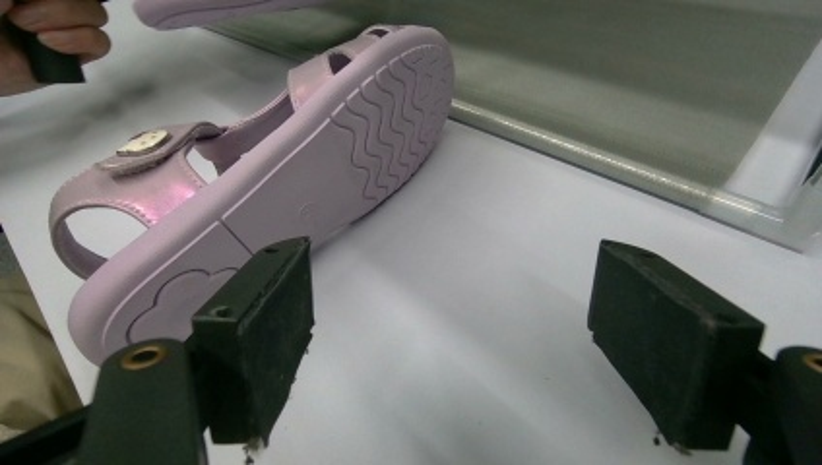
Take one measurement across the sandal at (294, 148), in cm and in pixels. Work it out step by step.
Physical size ≈ 15.7 cm
Opposite edges: (78, 291), (448, 48)
Size in pixels = √((448 − 78)² + (291 − 48)²) = 443 px
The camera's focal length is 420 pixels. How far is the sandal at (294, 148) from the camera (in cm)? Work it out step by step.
Distance = focal length × physical size ÷ size in pixels = 420 × 15.7 ÷ 443 = 14.9 cm
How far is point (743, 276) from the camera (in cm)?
14.8
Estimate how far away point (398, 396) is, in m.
0.137
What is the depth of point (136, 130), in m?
0.277
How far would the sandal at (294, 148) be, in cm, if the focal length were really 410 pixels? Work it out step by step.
Distance = focal length × physical size ÷ size in pixels = 410 × 15.7 ÷ 443 = 14.5 cm
